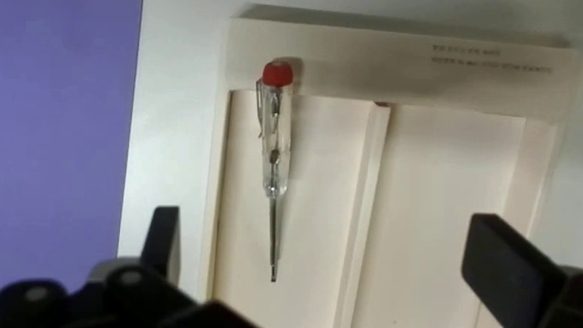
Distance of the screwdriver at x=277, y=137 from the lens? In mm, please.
278
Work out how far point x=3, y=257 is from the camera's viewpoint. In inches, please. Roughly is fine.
12
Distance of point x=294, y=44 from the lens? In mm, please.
271
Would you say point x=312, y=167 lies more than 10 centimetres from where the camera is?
Yes.
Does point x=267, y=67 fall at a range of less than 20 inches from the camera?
Yes.
